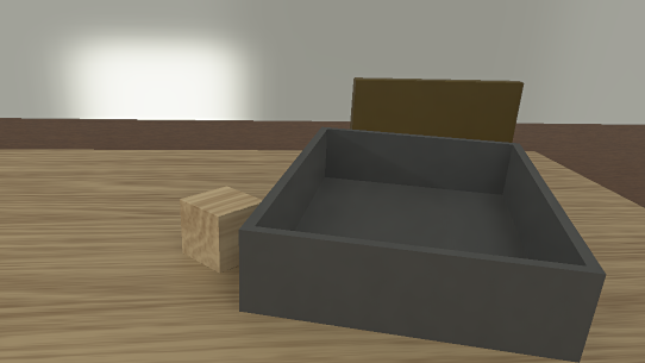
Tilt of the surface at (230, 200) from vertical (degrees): 90 degrees
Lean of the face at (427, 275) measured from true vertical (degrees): 0 degrees
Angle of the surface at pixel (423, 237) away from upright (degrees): 90 degrees
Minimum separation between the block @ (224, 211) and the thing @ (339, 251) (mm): 5 millimetres
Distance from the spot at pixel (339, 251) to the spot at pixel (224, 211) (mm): 85 millimetres
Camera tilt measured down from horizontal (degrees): 18 degrees
